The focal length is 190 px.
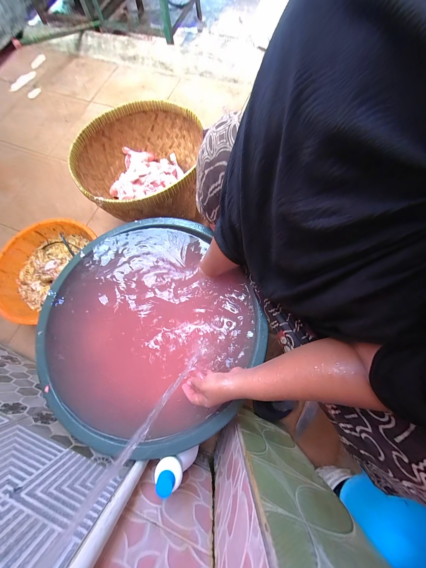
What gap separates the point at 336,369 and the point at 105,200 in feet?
2.117

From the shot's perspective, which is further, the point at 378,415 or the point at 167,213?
the point at 167,213

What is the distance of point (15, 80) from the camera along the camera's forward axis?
1234 millimetres

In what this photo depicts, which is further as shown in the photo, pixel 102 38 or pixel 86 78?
pixel 86 78

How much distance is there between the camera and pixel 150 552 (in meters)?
0.273

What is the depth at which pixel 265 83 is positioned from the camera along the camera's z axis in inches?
6.29

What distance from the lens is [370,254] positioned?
6.71 inches

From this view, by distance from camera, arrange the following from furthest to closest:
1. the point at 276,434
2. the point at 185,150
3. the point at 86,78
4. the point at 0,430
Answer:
the point at 86,78 → the point at 185,150 → the point at 276,434 → the point at 0,430

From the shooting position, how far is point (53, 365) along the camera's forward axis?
438mm

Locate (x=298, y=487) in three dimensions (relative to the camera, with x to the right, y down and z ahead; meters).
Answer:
(0.135, 0.320, 0.301)

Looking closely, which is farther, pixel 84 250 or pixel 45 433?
pixel 84 250

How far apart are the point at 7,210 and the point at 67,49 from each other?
1.126m

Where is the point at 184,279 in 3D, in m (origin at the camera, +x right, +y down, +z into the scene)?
(-0.074, -0.012, 0.496)

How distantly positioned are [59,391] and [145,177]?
0.727 m

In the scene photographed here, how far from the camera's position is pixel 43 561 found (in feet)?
0.727

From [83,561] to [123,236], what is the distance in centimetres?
54.7

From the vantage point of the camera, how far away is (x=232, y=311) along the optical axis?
472mm

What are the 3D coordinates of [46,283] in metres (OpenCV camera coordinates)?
(-0.614, 0.000, 0.705)

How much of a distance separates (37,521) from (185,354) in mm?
297

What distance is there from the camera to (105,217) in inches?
31.35

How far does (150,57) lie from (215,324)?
146.0 centimetres

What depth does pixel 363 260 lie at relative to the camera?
17.8 cm

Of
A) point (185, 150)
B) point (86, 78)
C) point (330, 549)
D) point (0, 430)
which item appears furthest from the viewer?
point (86, 78)
